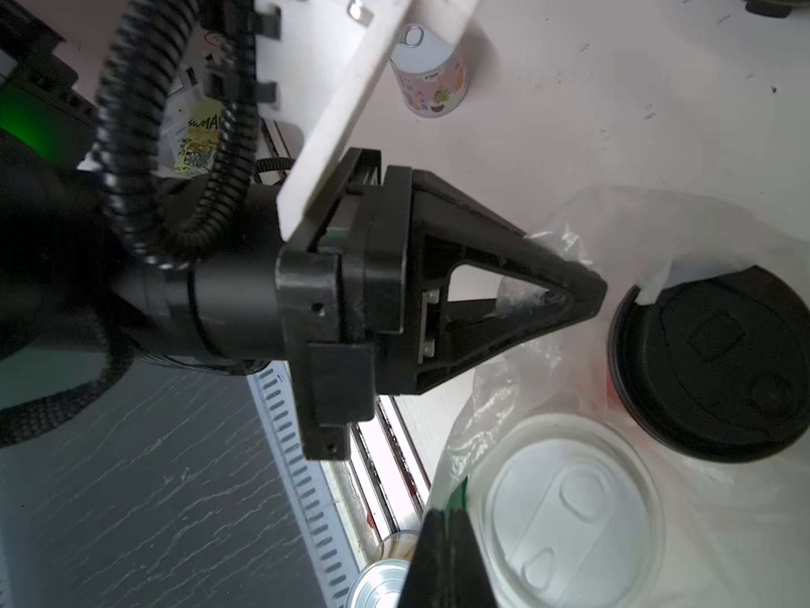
The separation between the fingertips and the black lid near [718, 354] measures 5.5 in.
The white lid near [564, 503] is located 3.8 in from the end effector's fingertips.
